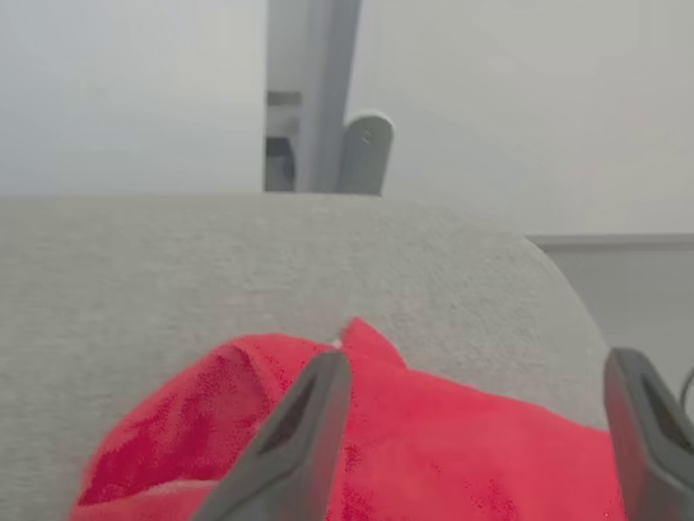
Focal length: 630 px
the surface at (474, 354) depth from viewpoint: 30.5 centimetres
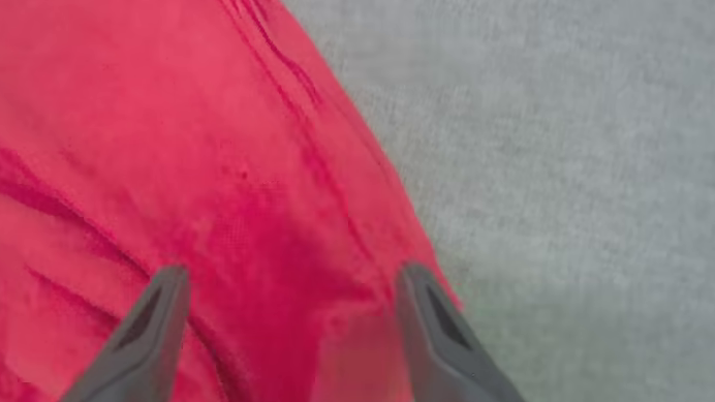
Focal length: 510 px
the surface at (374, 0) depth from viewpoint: 19.7 centimetres
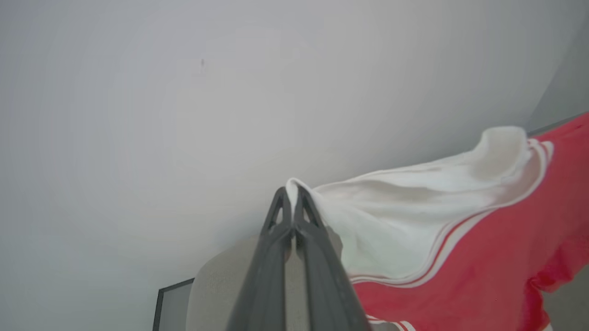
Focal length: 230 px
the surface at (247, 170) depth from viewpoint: 51.9 centimetres
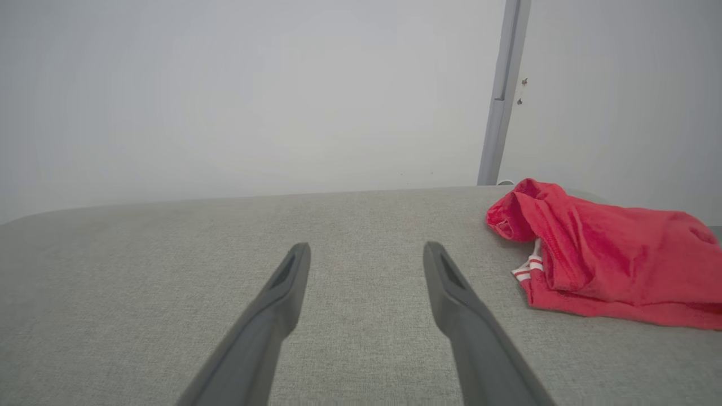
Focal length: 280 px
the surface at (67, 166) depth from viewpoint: 59.1 centimetres
